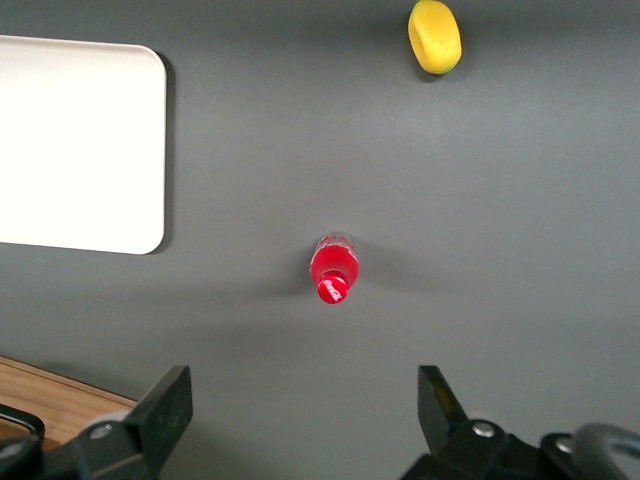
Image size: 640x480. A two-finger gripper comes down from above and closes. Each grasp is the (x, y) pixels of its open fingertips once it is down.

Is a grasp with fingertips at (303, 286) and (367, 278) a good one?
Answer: Yes

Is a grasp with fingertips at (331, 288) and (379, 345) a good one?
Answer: No

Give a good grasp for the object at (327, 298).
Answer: [[298, 296], [365, 254]]

